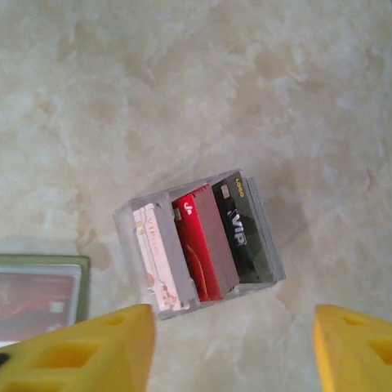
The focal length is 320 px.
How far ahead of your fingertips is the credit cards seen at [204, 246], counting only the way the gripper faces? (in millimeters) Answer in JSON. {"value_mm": 145}
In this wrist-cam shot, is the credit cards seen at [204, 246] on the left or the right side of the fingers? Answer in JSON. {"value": "left"}
